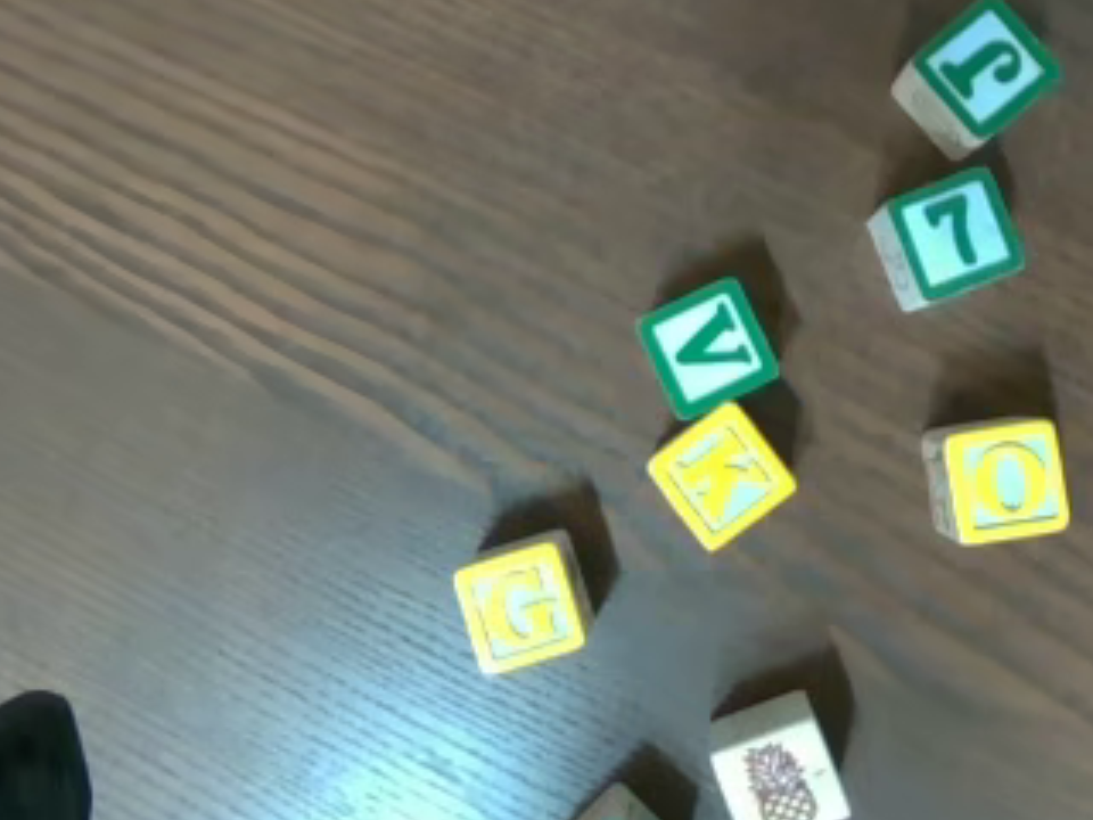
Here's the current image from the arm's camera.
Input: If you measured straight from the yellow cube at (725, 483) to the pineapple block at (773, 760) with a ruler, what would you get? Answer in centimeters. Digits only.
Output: 7.5
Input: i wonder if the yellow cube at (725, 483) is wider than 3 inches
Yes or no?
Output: No
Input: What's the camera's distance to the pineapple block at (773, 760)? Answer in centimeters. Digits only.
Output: 29.7
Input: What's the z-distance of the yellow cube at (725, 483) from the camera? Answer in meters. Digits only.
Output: 0.299
